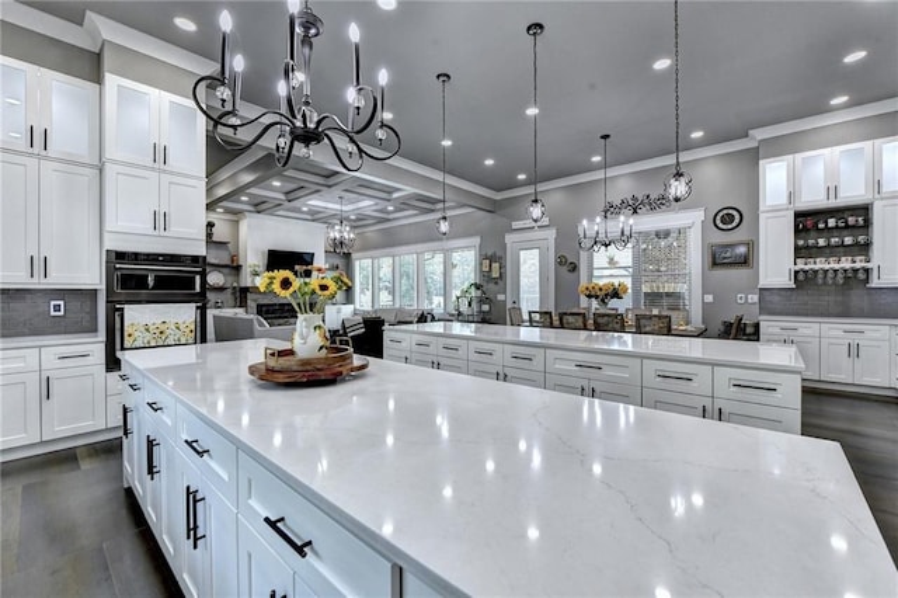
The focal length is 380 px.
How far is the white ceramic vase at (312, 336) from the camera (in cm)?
174.8
